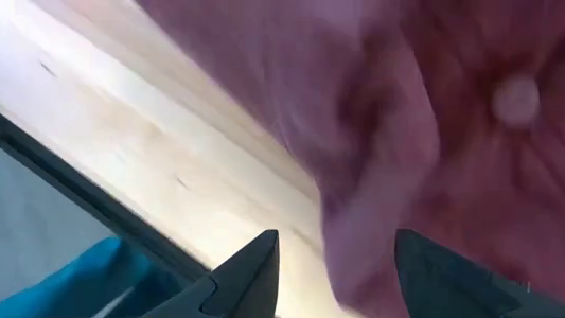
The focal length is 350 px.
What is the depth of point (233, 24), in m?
0.149
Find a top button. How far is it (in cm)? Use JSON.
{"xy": [516, 98], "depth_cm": 13.6}
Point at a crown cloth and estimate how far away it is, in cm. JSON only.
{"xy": [360, 259], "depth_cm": 15.1}
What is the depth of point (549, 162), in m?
0.141
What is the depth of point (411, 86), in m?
0.138
